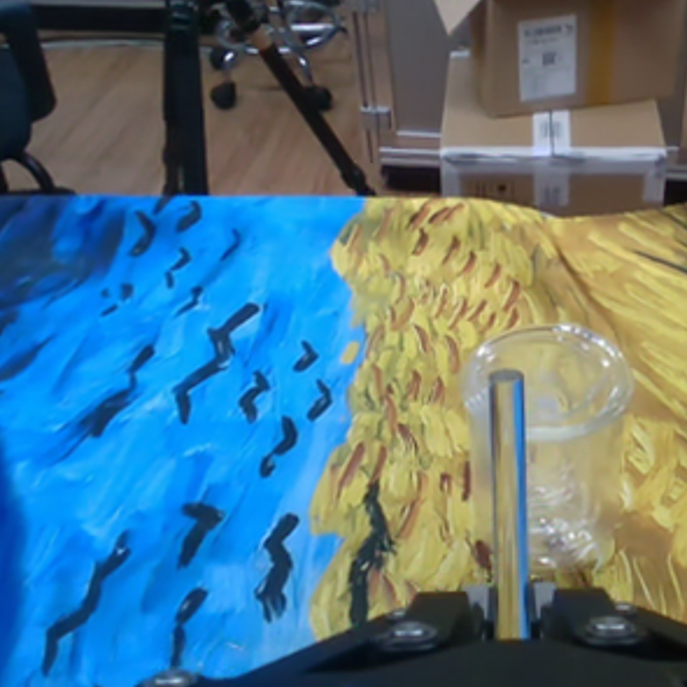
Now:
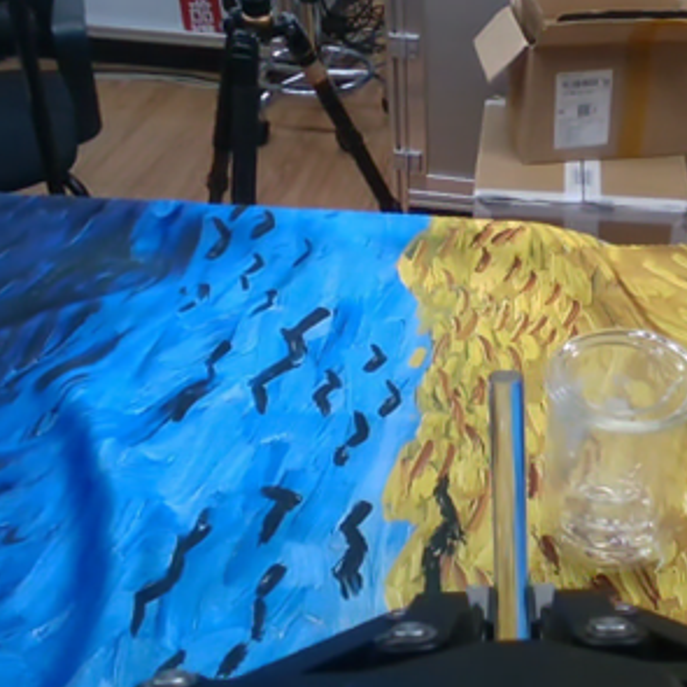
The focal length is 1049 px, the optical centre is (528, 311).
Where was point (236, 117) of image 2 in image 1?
[179, 92]
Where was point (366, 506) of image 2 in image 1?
[293, 519]
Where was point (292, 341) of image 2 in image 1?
[218, 342]
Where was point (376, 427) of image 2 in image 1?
[304, 432]
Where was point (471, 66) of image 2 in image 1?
[431, 18]
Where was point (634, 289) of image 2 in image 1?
[578, 265]
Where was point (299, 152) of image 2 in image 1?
[268, 113]
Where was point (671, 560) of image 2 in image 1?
[609, 559]
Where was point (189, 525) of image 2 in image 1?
[107, 549]
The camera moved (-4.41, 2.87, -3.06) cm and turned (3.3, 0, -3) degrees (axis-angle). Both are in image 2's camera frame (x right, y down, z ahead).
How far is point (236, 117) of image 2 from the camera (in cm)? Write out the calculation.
In image 1: (179, 92)
Lens distortion: small
Without the rotation = (179, 92) rotated by (-3.3, 0, 3) degrees = (193, 137)
Shift in x = 193 - 236 = -43 px
Pixels from centre = 193 - 528 = -335 px
Depth = (focal length * move right - pixels from centre * move ahead) / shift = (1049 * (-4.41) - (-335) * (-3.06)) / (-43) = (-4626.09 - 1025.1) / (-43) = -5651.19 / (-43) = 131.4 cm
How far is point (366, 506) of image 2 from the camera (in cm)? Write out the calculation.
In image 1: (293, 519)
Lens distortion: small
Without the rotation = (293, 519) rotated by (-3.3, 0, 3) degrees = (278, 570)
Shift in x = 278 - 366 = -88 px
Pixels from centre = 278 - 528 = -250 px
Depth = (focal length * move right - pixels from centre * move ahead) / shift = (1049 * (-4.41) - (-250) * (-3.06)) / (-88) = (-4626.09 - 765) / (-88) = -5391.09 / (-88) = 61.3 cm
